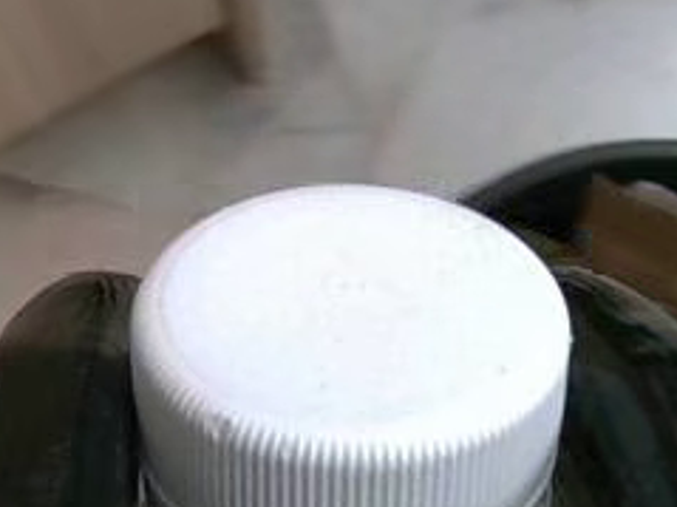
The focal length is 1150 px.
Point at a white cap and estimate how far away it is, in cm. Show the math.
Position in the image: (352, 349)
Edges: (135, 385), (558, 424)
Apparent size = sqrt((558 - 135)^2 + (424 - 385)^2) = 425 px
Physical size ≈ 2.6 cm
Depth = focal length * physical size / apparent size = 1150 * 2.6 / 425 = 7.0 cm
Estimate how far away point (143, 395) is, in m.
0.072
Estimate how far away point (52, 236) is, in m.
0.830
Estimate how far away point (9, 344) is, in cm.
7.6
